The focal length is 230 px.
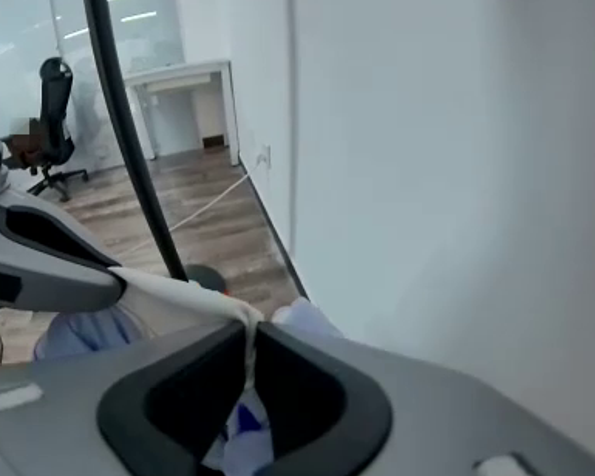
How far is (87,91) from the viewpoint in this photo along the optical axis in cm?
120.8

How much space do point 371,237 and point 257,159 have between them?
79.2cm

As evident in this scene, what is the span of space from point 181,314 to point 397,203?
28.1cm

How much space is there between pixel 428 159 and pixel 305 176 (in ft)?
1.18

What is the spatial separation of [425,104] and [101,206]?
1.70 m

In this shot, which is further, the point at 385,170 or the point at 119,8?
the point at 119,8

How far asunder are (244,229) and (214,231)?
5.75 inches

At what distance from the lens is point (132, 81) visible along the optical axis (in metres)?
0.94

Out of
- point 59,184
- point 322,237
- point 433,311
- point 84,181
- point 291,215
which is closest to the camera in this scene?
point 433,311

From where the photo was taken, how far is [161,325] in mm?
126

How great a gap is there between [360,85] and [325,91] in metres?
0.11

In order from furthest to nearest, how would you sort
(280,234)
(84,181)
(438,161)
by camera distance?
(84,181) → (280,234) → (438,161)

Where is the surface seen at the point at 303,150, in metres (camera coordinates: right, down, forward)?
(0.019, -0.208, 0.536)

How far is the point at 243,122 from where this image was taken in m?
1.19

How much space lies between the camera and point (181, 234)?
1000mm

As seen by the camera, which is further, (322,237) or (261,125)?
(261,125)

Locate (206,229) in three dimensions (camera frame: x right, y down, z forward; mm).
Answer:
(-425, -35, 1032)

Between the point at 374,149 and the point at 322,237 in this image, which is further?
the point at 322,237

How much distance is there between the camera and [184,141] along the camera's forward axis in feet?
5.74

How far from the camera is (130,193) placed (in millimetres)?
1283

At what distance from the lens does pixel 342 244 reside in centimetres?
47.1

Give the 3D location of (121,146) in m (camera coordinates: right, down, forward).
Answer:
(-0.378, -0.196, 0.388)

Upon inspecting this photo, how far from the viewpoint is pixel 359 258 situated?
1.379 ft
